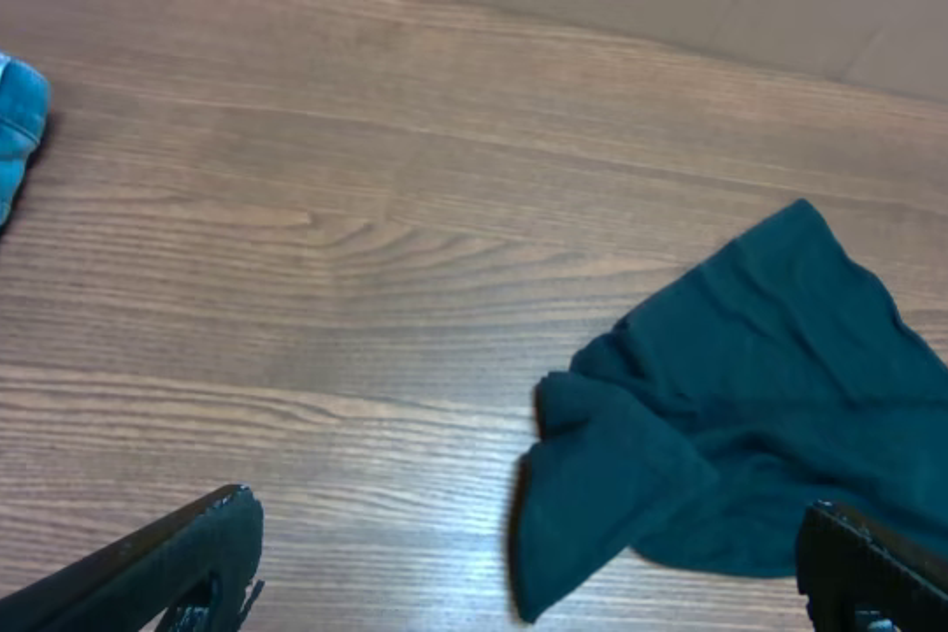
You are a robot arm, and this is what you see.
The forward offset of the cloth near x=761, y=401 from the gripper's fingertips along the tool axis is 24.5cm.
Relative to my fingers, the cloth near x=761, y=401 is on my right.
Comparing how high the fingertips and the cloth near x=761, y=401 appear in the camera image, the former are lower.
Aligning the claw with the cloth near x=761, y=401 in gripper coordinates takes 15.2cm right and 14.5cm down.
